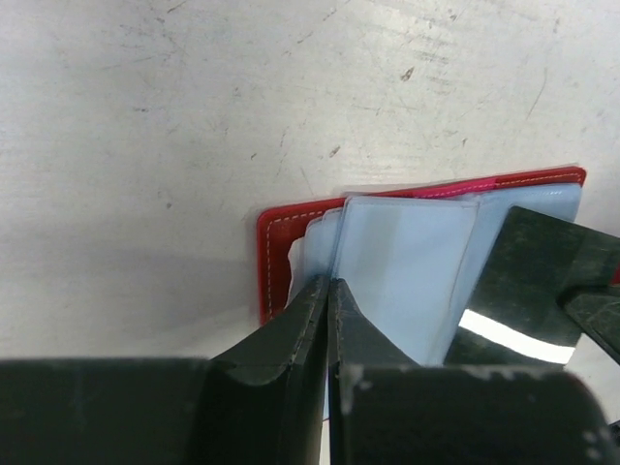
Is the surface at x=261, y=294 nearer to the point the photo was taken from than the surface at x=195, y=196? -> no
As seen in the photo, which lies farther from the camera: the surface at x=46, y=265 or the surface at x=478, y=191? -> surface at x=478, y=191
camera to the surface at x=483, y=97 distance pls
(in cm) Number only. -> 14.9
So how much further back is the surface at x=528, y=43 than the surface at x=393, y=32, then in cm? Number only. -> 2.2
Between the surface at x=483, y=97 and the surface at x=478, y=191, what's the distance in cm? Number only. -> 3.8
In the actual world, the surface at x=528, y=43 is how far from the surface at x=46, y=265 in cm? Number only. -> 17.1
Please estimate how far the surface at x=195, y=196 lies from the surface at x=261, y=294. (in cm) Number only. -> 4.3
